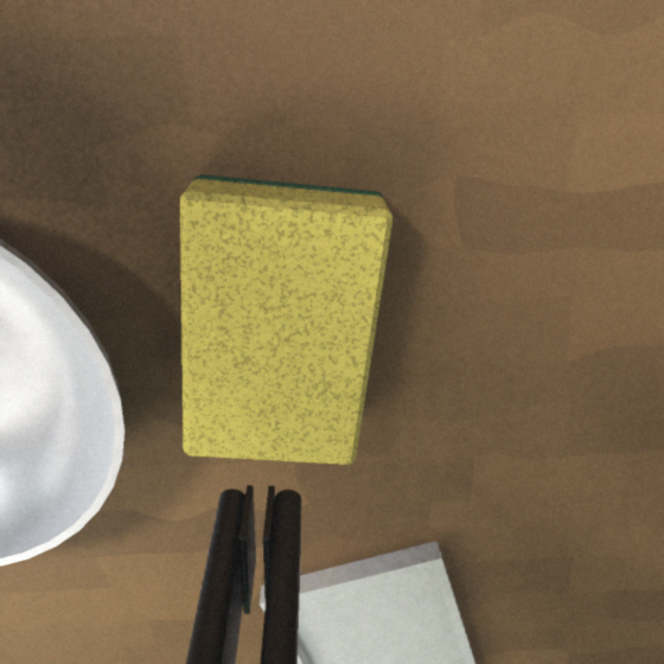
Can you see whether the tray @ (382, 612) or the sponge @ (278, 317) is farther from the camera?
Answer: tray
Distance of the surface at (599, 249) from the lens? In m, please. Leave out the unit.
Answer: 0.209
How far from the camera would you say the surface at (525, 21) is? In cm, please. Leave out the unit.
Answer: 17.5
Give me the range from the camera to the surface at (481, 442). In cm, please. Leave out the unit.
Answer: 24.7
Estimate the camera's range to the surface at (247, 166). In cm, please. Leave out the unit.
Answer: 19.1
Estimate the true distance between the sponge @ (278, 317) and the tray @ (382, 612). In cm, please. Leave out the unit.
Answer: 18.3
